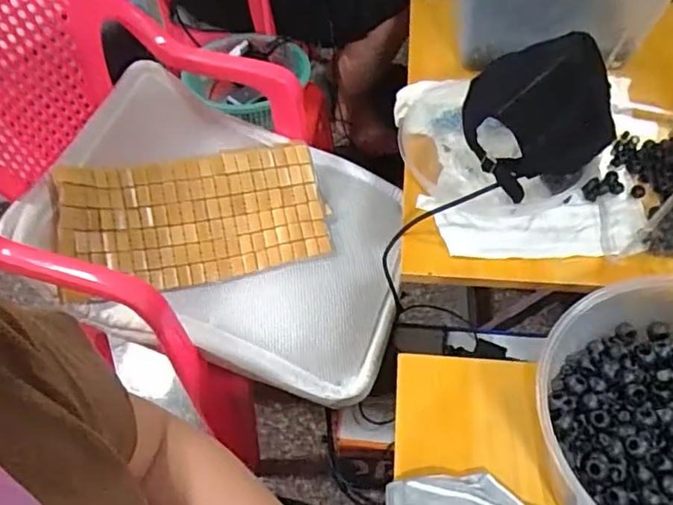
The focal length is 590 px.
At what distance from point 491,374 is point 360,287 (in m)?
0.312

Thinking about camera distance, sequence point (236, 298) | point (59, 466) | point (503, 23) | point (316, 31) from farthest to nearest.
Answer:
point (316, 31), point (503, 23), point (236, 298), point (59, 466)

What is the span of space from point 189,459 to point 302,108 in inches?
32.49

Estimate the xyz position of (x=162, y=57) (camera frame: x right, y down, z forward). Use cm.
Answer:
(-28.0, -31.2, 94.0)

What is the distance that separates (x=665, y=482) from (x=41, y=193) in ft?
2.475

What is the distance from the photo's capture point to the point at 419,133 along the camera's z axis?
785 mm

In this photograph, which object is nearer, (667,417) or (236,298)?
(667,417)

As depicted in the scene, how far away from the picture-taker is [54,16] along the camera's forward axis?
81.1cm

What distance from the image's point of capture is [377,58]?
121.8cm

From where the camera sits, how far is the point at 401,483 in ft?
1.474

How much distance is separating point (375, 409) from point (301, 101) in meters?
0.585

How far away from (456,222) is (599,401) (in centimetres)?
28.8

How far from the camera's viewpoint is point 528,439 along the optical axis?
48.8cm

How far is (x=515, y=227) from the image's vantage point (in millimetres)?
672

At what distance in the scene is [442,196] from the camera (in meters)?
0.706

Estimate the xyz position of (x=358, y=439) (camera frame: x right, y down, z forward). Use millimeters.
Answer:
(31, 264, 828)

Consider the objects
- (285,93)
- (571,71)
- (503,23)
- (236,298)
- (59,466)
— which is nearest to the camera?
(59,466)

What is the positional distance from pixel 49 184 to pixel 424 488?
0.614 m

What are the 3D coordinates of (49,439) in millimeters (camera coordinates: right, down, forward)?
(-140, 91, 286)

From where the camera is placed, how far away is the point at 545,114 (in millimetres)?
595

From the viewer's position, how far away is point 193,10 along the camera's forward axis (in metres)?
1.313

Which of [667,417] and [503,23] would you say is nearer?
[667,417]

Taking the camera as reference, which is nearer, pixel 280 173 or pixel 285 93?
pixel 280 173
